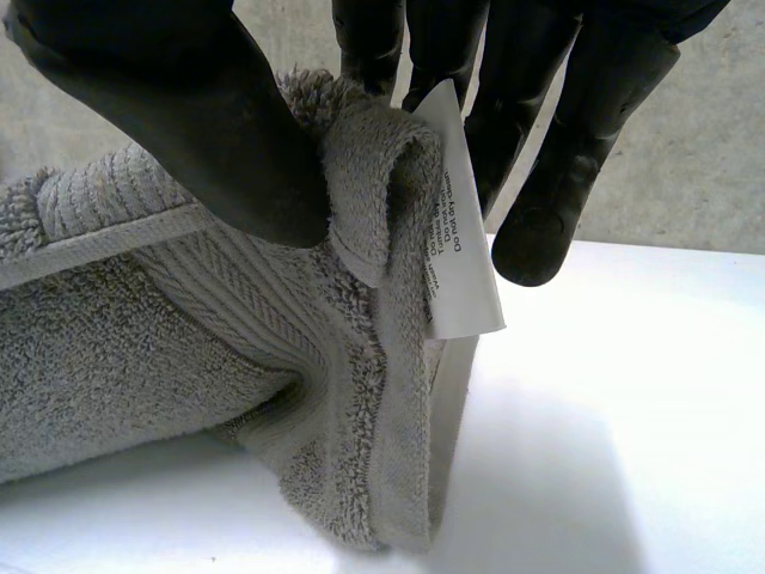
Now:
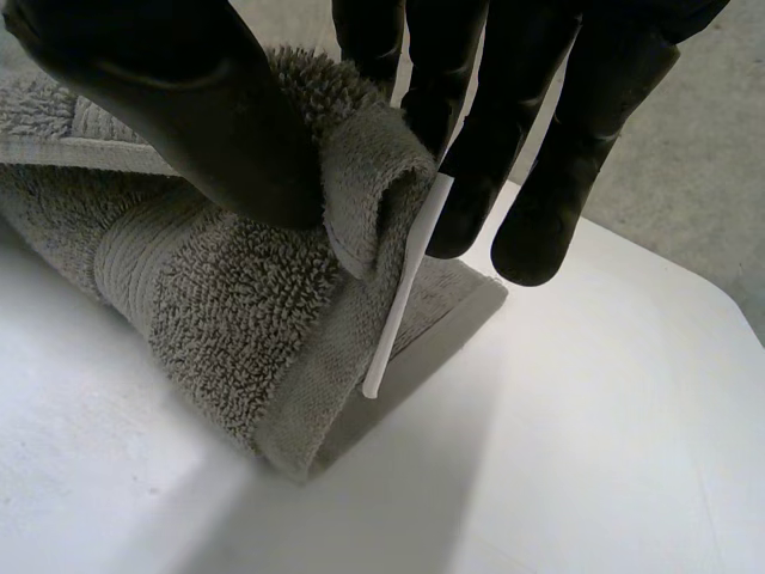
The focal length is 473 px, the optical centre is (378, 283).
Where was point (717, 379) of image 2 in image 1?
out of view
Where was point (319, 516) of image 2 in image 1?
out of view
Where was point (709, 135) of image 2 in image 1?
[712, 119]
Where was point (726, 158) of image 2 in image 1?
[740, 133]
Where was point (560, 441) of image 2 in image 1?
out of view
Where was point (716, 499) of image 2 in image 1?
out of view
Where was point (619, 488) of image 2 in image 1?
out of view
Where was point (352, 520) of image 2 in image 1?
out of view
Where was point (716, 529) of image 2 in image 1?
out of view
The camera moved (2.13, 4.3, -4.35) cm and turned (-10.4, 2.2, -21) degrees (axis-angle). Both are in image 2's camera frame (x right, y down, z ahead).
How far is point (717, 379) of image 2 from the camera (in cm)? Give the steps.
Same point in image 1: out of view, so can't triangulate
Depth by eye: about 37.4 cm
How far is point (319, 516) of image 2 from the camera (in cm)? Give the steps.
Same point in image 1: out of view, so can't triangulate
Depth by eye: about 16.9 cm
